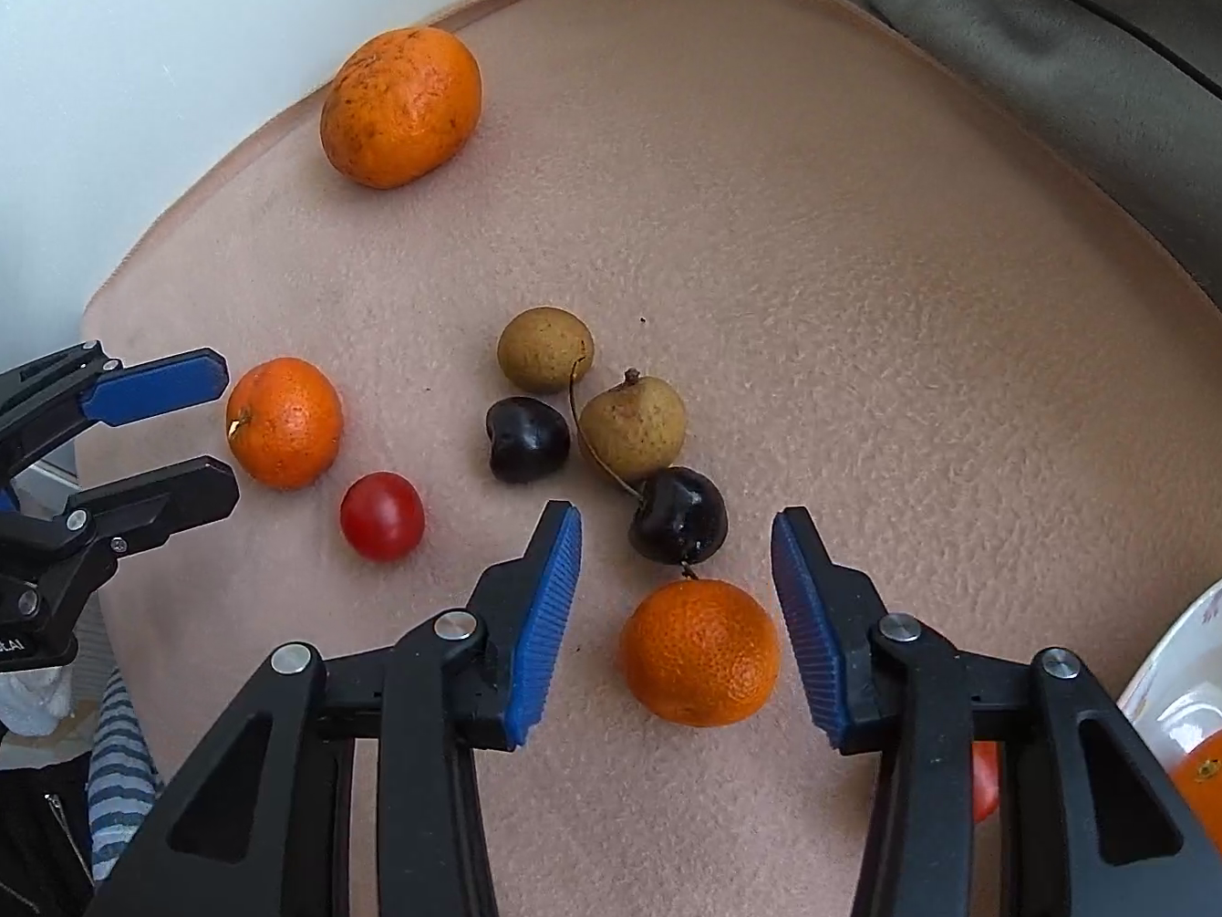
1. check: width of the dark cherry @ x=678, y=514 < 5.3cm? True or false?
true
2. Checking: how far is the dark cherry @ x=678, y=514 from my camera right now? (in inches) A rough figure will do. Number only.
5
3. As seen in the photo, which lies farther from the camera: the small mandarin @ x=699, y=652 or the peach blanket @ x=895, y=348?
peach blanket
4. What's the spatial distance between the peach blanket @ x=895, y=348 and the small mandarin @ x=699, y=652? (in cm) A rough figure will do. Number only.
11
